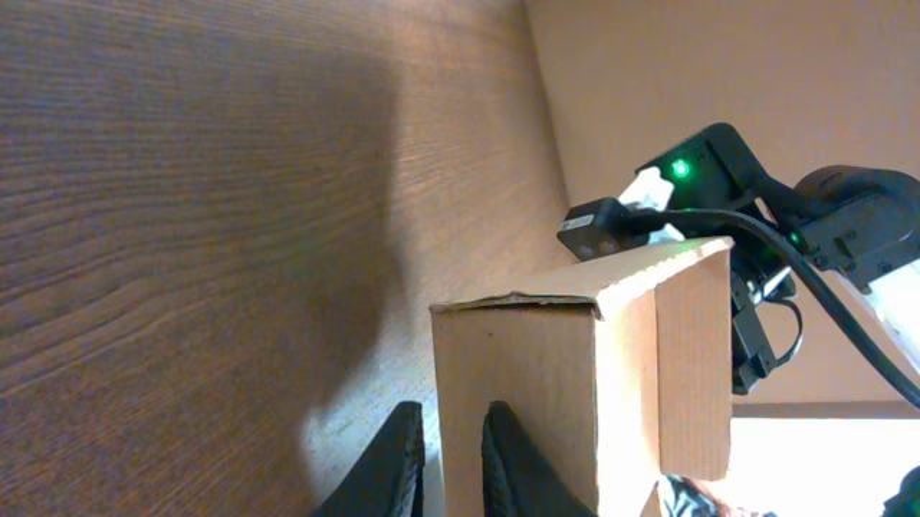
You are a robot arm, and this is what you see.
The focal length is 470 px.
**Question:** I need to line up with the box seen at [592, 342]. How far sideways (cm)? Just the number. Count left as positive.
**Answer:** -2.4

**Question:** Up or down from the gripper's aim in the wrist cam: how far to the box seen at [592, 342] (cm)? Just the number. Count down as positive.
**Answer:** -2.2

